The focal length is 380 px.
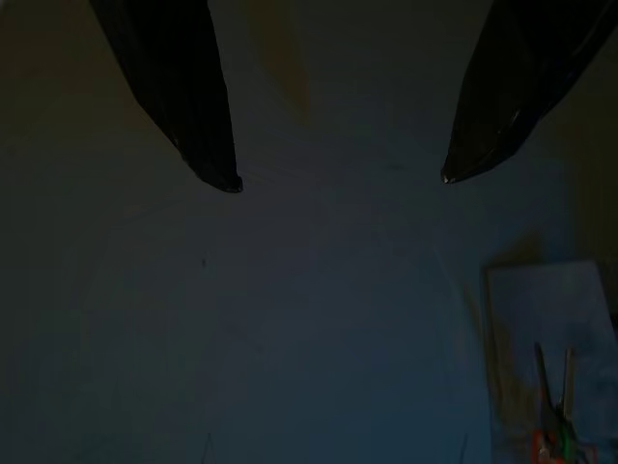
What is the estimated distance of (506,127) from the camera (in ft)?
0.267

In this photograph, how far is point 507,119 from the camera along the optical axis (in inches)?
3.16

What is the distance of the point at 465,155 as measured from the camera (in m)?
0.101

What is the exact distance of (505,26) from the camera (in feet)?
0.253

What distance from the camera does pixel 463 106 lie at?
97mm

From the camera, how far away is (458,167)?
0.106 meters

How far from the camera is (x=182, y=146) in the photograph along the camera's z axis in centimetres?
8.5

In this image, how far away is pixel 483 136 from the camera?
90 mm
